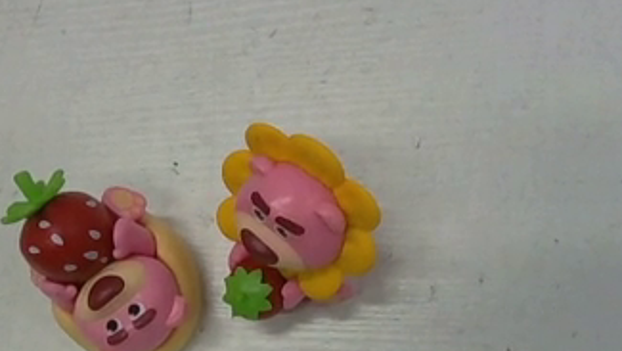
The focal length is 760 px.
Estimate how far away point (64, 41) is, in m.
0.311
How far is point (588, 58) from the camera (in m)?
0.260
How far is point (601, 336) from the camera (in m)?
0.243
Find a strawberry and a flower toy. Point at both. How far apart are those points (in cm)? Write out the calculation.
Strawberry: pixel (67, 225), depth: about 23.7 cm
Flower toy: pixel (301, 221), depth: about 21.9 cm
Difference in the image plane: about 7.2 cm
Depth difference = 23.7 - 21.9 = 1.8 cm
Distance = sqrt(difference in the image plane^2 + depth difference^2) = sqrt(7.2^2 + 1.8^2) = 7.4 cm
